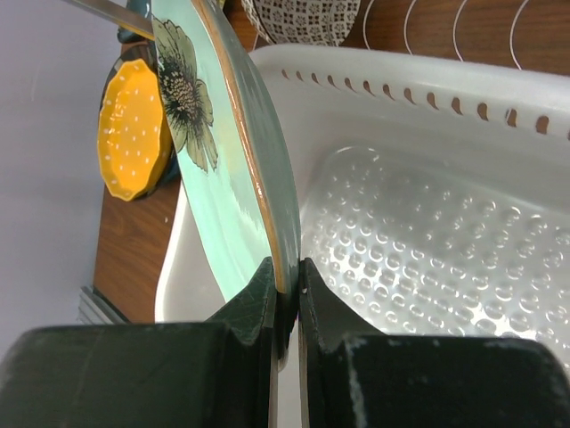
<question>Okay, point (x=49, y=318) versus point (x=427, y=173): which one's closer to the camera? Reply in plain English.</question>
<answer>Point (x=427, y=173) is closest.</answer>
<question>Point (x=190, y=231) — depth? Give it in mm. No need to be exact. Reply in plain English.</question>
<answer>Point (x=190, y=231) sits about 310 millimetres away.</answer>
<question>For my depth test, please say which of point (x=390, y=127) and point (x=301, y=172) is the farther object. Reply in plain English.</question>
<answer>It's point (x=301, y=172).</answer>
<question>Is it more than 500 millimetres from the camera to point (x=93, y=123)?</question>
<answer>Yes</answer>
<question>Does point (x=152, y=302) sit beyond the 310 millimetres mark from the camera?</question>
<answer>Yes</answer>
